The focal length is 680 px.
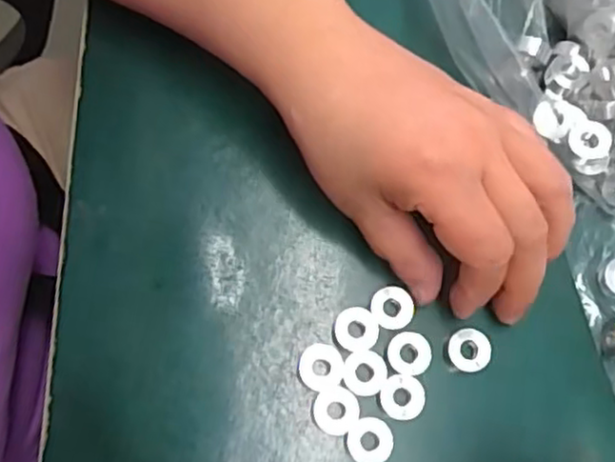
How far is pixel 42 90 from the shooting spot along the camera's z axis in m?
0.515

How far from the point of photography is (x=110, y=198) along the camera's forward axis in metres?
0.294

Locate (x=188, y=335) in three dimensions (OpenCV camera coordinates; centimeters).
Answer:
(-5.0, 4.4, 28.2)

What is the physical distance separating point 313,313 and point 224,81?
0.372 ft

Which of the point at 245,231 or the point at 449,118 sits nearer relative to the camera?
the point at 449,118

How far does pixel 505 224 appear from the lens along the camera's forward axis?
0.248m

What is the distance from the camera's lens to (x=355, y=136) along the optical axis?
0.248 m

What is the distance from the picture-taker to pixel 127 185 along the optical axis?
0.295 m

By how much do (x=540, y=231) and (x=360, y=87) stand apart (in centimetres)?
8.6

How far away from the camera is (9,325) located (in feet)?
0.983

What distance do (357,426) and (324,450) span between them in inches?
0.69

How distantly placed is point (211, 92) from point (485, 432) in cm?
19.1

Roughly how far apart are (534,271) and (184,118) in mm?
164

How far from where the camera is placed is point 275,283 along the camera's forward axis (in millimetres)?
292

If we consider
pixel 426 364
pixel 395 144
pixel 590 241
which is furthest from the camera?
pixel 590 241

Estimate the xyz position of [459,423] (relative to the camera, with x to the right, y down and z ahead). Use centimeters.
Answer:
(6.3, 8.0, 28.0)

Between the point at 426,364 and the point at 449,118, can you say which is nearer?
the point at 449,118

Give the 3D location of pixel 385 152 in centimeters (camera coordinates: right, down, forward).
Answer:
(2.8, -2.8, 24.4)

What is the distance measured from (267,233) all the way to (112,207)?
0.068m

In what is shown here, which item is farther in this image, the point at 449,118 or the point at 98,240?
the point at 98,240

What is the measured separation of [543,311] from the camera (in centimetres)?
29.3

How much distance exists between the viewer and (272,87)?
0.876ft

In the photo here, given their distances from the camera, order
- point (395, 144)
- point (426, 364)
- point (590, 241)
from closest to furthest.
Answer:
point (395, 144) < point (426, 364) < point (590, 241)
